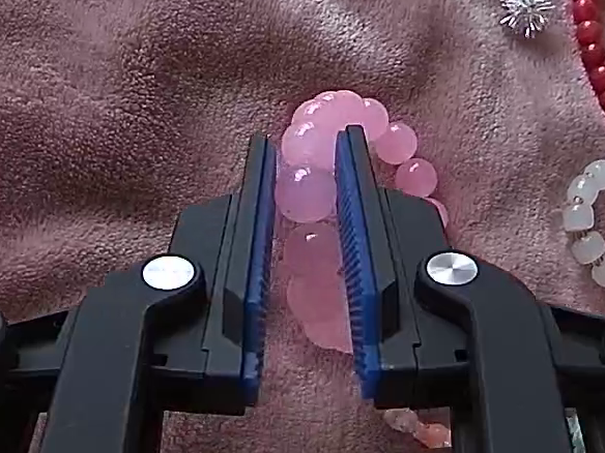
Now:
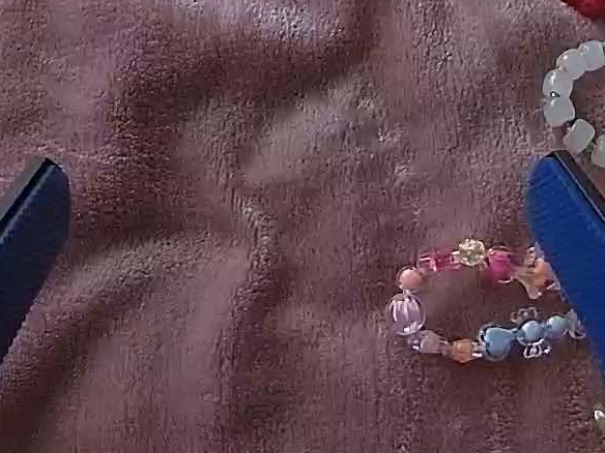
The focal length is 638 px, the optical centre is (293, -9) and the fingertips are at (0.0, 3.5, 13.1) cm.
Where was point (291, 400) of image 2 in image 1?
[241, 445]
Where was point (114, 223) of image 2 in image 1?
[94, 187]
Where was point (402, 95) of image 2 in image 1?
[440, 153]
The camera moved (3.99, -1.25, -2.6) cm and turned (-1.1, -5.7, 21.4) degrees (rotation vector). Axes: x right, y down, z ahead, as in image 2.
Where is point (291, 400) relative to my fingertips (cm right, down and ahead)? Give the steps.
Match in image 1: (241, 445)
Lens distortion: too large to triangulate
Depth by eye ≈ 14.9 cm
Right of the camera ≈ 0.0 cm
Down from the camera ≈ 11.2 cm
From the fingertips = (right, down, depth) - fingertips = (0.0, 11.2, 14.9) - (0.0, 3.5, 13.1) = (0.0, 7.7, 1.8) cm
Between the fingers? no
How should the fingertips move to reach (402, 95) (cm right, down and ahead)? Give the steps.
Match in image 1: (440, 153)
Lens distortion: small
Without the rotation = (440, 153) rotated by (1.1, 5.7, -21.4) degrees = (555, 67)
Disparity in x = 555 - 402 = 153 px
Pixels from centre = 555 - 293 = 262 px
Depth = (focal length · move right - pixels from centre · move ahead) / disparity = (638 · 3.99 - 262 · (-2.6)) / 153 = (2545.62 - (-681.2)) / 153 = 3226.82 / 153 = 21.1 cm
Right of the camera = (x - centre x) · depth / focal length = (402 - 293) · 21.1 / 638 = 3.6 cm
Down from the camera = (y - centre y) · depth / focal length = (95 - (-9)) · 21.1 / 638 = 3.4 cm
From the fingertips = (right, down, depth) - fingertips = (3.6, 3.4, 21.1) - (0.0, 3.5, 13.1) = (3.6, -0.1, 8.0) cm
Between the fingers? no
